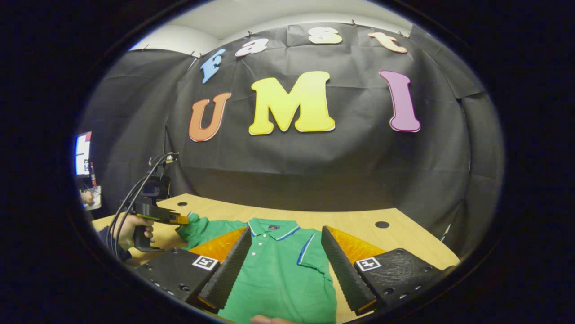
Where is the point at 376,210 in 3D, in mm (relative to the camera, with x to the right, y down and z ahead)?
(376, 217, 507)

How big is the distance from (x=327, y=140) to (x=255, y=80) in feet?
1.633

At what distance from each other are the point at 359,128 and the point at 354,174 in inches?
7.73

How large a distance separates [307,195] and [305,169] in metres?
0.117

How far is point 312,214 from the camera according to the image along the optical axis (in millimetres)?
539

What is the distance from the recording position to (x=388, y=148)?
0.436 metres

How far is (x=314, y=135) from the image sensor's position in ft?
1.692

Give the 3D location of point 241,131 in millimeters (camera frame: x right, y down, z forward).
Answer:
(-213, -175, 598)

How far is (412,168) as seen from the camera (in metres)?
0.419

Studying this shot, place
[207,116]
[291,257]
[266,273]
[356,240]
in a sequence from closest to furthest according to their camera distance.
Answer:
[356,240] → [266,273] → [291,257] → [207,116]

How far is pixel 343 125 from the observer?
18.91 inches

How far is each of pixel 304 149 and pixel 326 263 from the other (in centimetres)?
42.6

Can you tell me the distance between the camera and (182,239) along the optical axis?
0.279 m

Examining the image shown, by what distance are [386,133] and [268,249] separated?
1.882ft

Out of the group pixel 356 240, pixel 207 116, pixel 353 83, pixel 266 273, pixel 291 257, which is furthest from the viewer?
pixel 207 116

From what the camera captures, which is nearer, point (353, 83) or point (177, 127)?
point (353, 83)

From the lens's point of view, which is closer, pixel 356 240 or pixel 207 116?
pixel 356 240

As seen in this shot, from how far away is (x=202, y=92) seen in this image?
68.5 cm

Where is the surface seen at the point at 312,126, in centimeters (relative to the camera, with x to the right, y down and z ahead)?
(8.9, -17.0, 51.5)

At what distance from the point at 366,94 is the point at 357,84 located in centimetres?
6.6

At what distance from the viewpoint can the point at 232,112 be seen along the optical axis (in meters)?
0.614

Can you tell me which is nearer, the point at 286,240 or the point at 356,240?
the point at 356,240

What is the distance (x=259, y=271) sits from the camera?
23.2 cm
